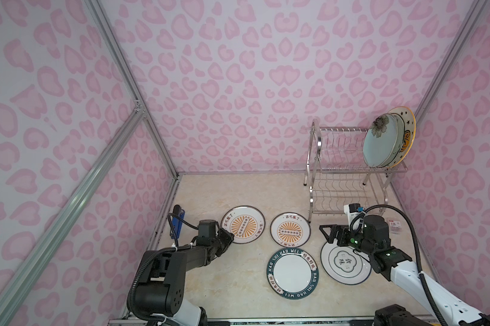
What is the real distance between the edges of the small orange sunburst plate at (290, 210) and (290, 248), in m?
0.178
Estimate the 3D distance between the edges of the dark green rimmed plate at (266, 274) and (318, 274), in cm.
20.0
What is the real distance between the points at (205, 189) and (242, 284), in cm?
53.5
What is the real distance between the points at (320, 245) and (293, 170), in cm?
47.2
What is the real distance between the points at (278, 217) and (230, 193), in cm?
28.7
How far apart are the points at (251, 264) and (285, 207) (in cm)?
32.5
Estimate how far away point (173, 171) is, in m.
1.227
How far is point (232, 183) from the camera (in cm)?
120.2
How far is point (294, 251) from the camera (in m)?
0.922
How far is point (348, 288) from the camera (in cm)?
84.7
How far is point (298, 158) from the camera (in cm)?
120.9
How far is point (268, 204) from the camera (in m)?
1.099
